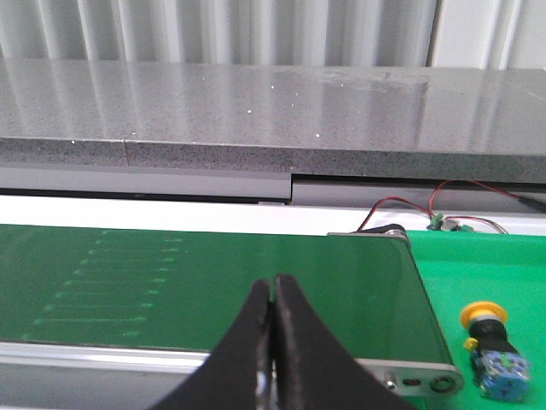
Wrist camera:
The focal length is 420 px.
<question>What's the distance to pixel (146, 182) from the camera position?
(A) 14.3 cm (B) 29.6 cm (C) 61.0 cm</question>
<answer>C</answer>
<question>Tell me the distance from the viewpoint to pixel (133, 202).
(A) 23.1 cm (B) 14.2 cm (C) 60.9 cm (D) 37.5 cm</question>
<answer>C</answer>
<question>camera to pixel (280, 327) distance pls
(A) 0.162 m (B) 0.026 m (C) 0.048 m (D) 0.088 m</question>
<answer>D</answer>
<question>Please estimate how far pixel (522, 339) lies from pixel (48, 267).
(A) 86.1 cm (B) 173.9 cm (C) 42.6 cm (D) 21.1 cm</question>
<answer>C</answer>
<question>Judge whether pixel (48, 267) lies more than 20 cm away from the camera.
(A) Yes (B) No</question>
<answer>A</answer>
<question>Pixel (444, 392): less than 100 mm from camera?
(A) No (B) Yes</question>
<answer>A</answer>
